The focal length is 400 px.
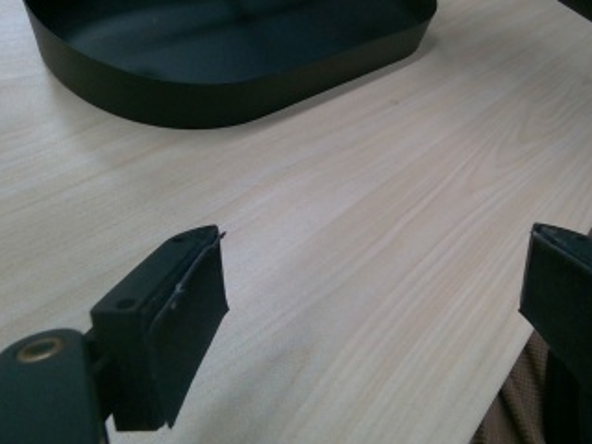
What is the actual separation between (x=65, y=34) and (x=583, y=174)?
0.348m

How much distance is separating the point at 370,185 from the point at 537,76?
0.804 ft

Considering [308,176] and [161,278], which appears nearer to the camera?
[161,278]

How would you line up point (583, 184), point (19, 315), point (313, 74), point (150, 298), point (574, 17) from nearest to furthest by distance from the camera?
point (150, 298)
point (19, 315)
point (313, 74)
point (583, 184)
point (574, 17)

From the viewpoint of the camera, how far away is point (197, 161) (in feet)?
0.681

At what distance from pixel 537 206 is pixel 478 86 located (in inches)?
4.81

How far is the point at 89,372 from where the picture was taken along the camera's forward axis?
0.060 meters

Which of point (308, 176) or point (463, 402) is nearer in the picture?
point (463, 402)

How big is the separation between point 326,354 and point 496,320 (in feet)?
0.292

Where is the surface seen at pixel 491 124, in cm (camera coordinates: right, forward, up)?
(14.4, 28.4, 7.2)

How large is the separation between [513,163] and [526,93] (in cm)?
10.4

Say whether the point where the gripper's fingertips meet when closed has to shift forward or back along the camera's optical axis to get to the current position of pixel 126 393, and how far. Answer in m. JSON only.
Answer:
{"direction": "back", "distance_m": 0.042}

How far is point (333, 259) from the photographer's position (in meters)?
0.190

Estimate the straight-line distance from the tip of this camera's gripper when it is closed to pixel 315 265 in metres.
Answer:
0.076

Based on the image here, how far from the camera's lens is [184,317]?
80mm

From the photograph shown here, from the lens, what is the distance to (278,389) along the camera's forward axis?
15.2 cm

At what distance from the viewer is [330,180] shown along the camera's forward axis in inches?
8.60

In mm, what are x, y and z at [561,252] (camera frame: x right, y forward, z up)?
(55, 78, -6)

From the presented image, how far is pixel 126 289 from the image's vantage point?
0.239 feet

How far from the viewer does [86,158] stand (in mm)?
195

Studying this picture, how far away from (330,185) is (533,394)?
0.596 feet

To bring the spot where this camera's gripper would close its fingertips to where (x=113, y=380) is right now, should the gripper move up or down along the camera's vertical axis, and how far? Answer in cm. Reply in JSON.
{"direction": "down", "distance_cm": 1.8}

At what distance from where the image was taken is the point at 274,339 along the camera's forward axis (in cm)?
16.3

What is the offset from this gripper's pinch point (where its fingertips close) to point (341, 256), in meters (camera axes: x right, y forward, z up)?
(0.001, 0.080, -0.009)

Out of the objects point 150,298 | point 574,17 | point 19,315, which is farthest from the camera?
point 574,17

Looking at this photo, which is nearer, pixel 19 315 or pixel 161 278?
pixel 161 278

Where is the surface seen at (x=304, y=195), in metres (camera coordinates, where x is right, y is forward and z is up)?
(0.005, 0.209, 0.014)
